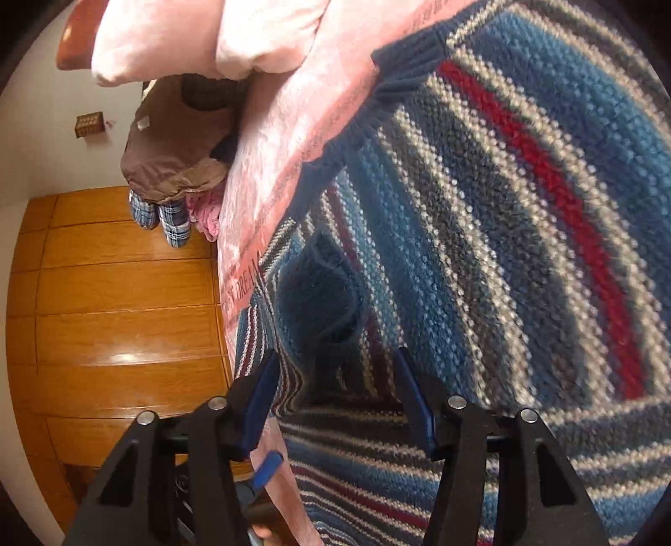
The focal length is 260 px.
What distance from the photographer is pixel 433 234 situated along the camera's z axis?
104 millimetres

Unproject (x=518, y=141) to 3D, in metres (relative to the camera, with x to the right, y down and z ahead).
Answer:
(0.065, -0.051, 0.063)

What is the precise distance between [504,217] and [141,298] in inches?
81.52

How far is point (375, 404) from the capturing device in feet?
0.490

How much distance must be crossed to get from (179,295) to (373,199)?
6.400 ft

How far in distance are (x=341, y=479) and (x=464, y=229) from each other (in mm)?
230

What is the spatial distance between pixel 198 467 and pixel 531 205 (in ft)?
0.412

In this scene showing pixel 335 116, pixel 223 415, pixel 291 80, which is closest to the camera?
pixel 223 415

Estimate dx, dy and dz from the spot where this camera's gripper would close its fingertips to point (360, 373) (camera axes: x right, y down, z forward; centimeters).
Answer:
(1.5, 1.8, 2.7)

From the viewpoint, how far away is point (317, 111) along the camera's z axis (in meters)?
0.214

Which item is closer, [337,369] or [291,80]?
[337,369]

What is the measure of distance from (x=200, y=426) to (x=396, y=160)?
0.138 metres

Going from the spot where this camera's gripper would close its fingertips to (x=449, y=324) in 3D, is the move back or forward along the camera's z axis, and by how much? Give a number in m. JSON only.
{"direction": "back", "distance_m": 0.029}

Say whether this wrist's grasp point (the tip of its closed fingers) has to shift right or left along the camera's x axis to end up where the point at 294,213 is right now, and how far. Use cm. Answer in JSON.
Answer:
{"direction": "left", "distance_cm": 3.8}

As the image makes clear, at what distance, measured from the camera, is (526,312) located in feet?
0.232

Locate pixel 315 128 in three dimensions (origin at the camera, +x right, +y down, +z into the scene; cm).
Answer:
(-1.9, -15.4, 21.7)

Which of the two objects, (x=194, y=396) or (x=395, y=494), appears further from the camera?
(x=194, y=396)

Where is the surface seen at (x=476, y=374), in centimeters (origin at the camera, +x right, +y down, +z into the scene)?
(5.7, 3.5, 8.9)

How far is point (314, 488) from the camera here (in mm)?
240

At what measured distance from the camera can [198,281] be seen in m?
1.791

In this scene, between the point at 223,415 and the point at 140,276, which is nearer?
the point at 223,415

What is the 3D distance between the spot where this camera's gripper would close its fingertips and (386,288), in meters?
0.044

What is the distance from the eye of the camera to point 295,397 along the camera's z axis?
25.0cm

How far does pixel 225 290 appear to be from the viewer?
64.4 cm

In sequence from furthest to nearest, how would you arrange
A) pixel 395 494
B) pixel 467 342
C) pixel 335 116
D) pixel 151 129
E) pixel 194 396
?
pixel 194 396, pixel 151 129, pixel 335 116, pixel 395 494, pixel 467 342

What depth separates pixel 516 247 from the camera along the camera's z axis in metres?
0.073

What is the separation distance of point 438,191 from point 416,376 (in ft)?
0.249
